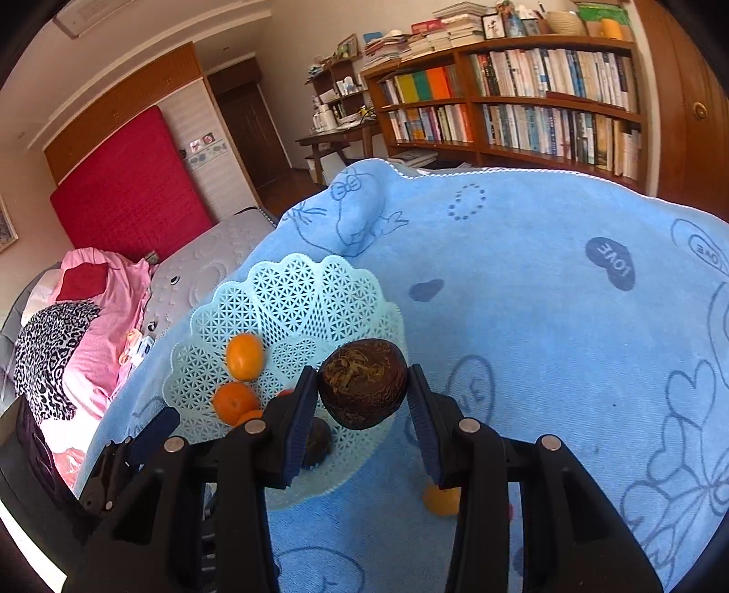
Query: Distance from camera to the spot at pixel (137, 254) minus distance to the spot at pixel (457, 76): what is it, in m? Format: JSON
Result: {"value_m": 1.43}
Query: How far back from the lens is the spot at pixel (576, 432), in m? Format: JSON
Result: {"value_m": 0.13}
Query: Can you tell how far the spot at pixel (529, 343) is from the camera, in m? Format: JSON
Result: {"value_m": 0.19}
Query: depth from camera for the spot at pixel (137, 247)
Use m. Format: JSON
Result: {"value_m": 2.41}
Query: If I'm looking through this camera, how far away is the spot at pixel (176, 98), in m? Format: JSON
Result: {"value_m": 2.10}
